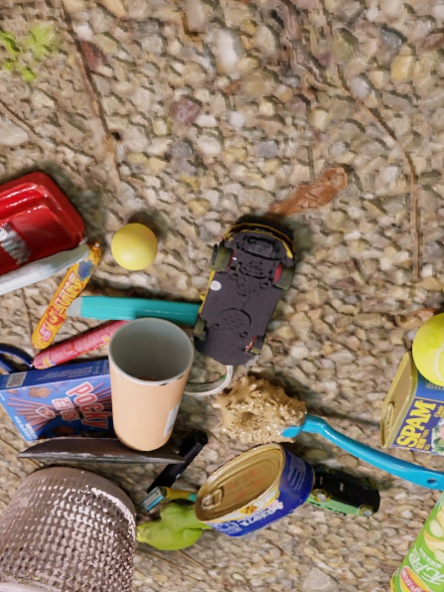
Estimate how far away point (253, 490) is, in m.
0.97
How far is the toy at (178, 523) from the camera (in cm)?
111.5
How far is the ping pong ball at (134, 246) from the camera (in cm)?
78.6
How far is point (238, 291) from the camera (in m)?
0.79
